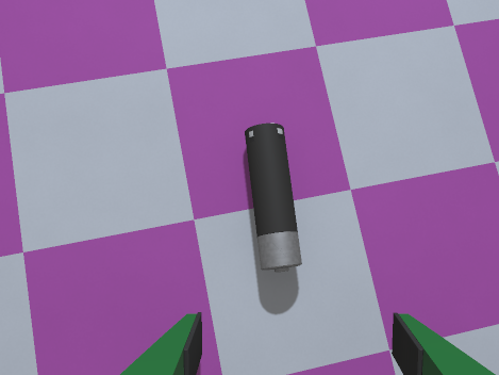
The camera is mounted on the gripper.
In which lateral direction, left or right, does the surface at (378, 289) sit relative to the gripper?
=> Horizontally, the surface at (378, 289) is offset from the gripper to the right.
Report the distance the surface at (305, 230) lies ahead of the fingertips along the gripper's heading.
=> The along-axis distance from the fingertips to the surface at (305, 230) works out to 2.5 centimeters.
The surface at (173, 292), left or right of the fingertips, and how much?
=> Centering the tool tip on the surface at (173, 292) calls for a sideways translation of 4.2 centimeters left.
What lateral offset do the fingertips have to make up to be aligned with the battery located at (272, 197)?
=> The horizontal offset in the image from the tool tip to the battery located at (272, 197) is 0.8 centimeters left.
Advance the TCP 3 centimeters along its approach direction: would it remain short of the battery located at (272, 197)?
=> No
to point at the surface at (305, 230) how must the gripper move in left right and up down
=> Depth aside, aligning with the surface at (305, 230) needs a move of 0.4 centimeters right and 2.8 centimeters up.
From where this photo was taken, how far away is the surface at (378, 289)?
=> The surface at (378, 289) is at a depth of 17.7 centimeters.
